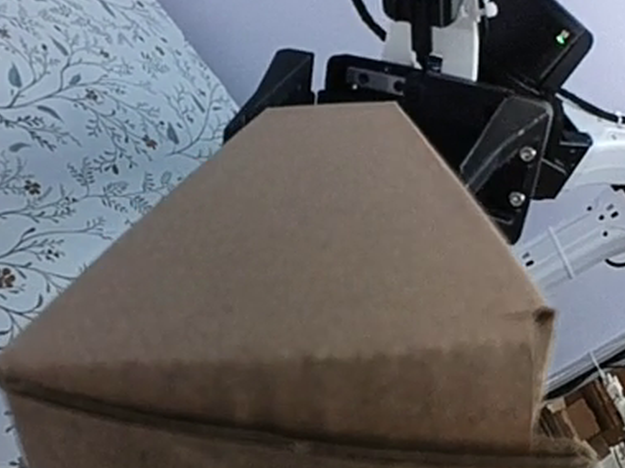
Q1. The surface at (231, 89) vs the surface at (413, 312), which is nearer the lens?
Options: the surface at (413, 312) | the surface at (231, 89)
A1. the surface at (413, 312)

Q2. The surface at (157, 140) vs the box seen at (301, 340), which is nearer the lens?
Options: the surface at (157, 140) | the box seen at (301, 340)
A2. the box seen at (301, 340)

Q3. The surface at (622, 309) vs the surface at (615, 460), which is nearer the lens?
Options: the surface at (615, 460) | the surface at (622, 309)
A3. the surface at (622, 309)

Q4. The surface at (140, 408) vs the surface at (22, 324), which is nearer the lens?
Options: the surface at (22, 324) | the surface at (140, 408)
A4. the surface at (140, 408)

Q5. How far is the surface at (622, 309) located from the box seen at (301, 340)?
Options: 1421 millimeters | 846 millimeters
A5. 846 millimeters

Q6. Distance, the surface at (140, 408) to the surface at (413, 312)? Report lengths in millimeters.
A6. 25 millimeters

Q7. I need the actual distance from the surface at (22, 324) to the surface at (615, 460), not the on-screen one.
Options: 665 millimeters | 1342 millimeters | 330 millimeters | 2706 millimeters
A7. 1342 millimeters

